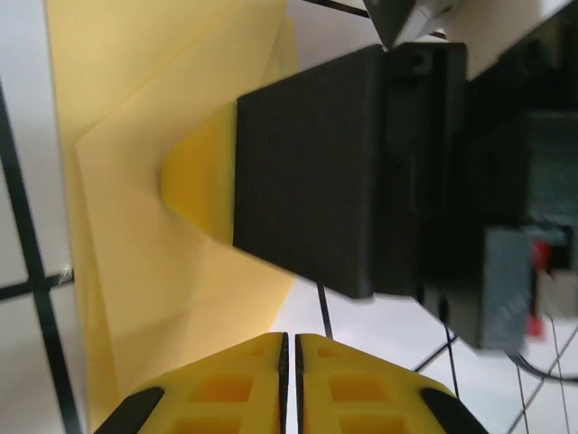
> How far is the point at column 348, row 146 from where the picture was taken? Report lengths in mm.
approx. 73mm
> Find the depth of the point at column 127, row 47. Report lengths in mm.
approx. 114mm
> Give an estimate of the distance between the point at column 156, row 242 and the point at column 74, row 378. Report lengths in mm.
approx. 44mm
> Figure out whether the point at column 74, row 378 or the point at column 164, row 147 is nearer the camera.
the point at column 74, row 378
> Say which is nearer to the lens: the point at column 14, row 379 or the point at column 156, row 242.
the point at column 14, row 379
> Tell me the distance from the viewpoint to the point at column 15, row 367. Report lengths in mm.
approx. 91mm
